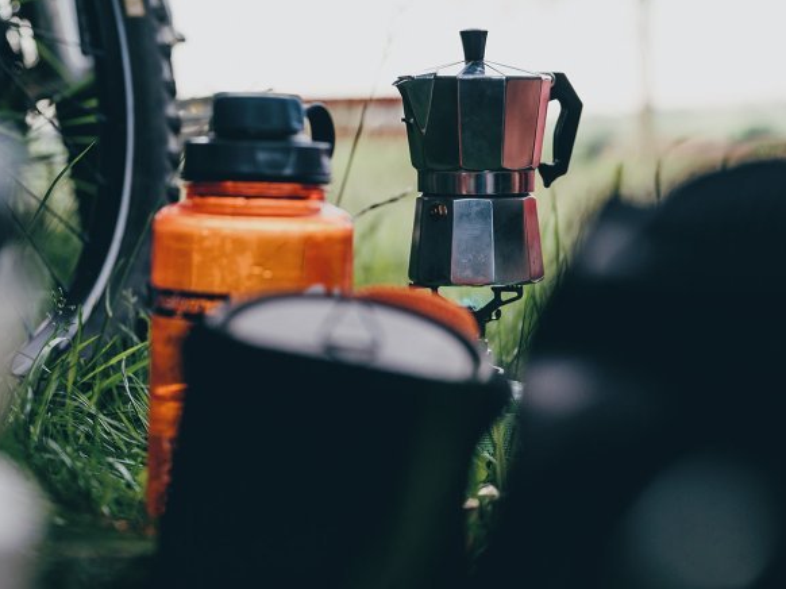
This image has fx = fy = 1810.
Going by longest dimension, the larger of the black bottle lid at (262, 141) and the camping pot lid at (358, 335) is the camping pot lid.
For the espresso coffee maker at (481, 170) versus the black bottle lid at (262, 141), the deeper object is the espresso coffee maker.
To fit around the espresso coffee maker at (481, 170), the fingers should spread 9.7 cm.
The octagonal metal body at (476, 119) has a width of 9.1 cm.
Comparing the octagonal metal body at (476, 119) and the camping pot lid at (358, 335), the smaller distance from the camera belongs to the camping pot lid.
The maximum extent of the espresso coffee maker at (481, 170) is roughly 18.9 cm.
